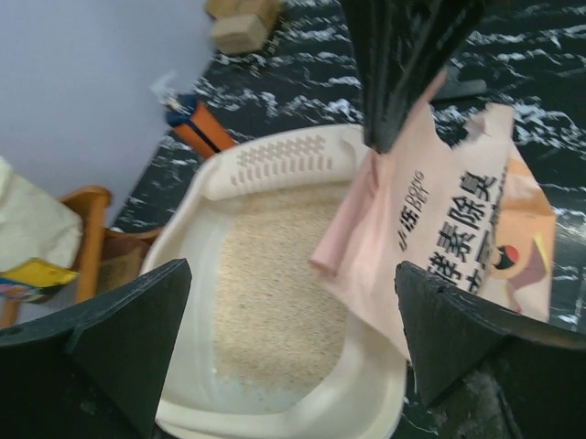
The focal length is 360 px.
Prompt: Cutting the print down the middle and keeping only the left piece, would you still have most of the bag at (422,203)?
Response: No.

Prompt: Pushing it away from the image centre, which direction does the bag at (422,203) go: right or left?
Response: Right.

